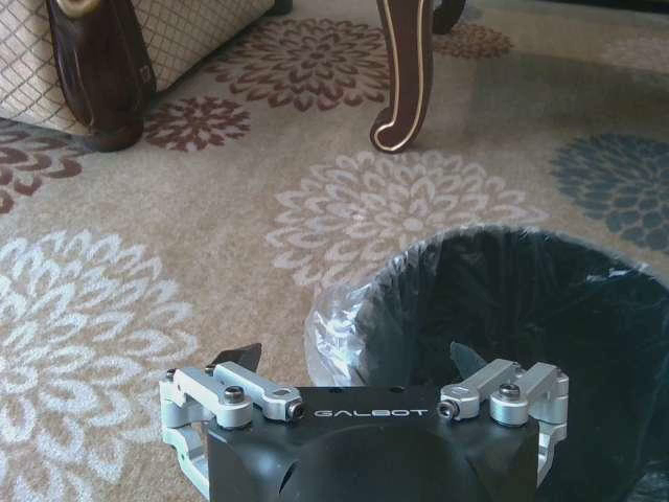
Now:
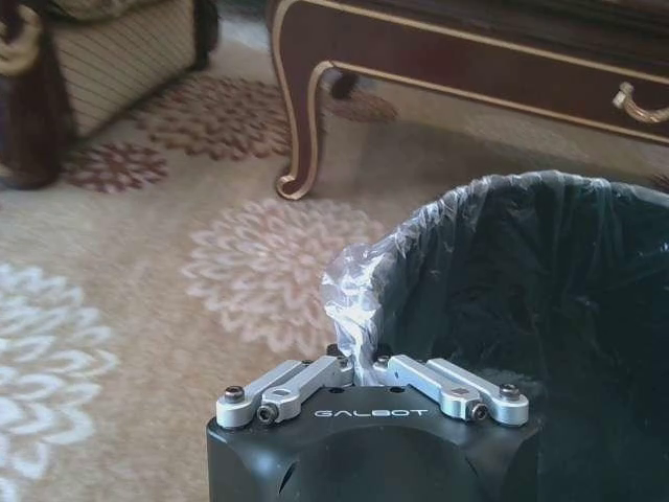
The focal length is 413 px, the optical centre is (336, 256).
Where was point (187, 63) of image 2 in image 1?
[268, 5]
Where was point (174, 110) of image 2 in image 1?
[255, 58]
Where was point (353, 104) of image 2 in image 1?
[457, 38]
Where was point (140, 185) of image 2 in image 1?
[222, 142]
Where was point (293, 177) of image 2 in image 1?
[392, 126]
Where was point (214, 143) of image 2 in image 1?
[300, 92]
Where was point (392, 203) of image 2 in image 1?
[514, 153]
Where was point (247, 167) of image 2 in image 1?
[337, 117]
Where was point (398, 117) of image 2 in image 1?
[514, 50]
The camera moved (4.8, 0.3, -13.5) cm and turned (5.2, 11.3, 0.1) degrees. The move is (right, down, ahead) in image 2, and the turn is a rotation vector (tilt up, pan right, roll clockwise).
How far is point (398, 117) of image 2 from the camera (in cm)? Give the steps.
In image 1: (514, 50)
Lens distortion: small
Corrected for the turn = (514, 50) rotated by (-5.2, -11.3, -0.1) degrees = (419, 105)
Parallax in x = 419 - 398 = 21 px
Pixels from centre = 419 - 336 = 83 px
Depth = (focal length * move right - pixels from centre * move ahead) / parallax = (413 * 4.8 - 83 * (-13.5)) / 21 = (1982.4 - (-1120.5)) / 21 = 3102.9 / 21 = 147.8 cm
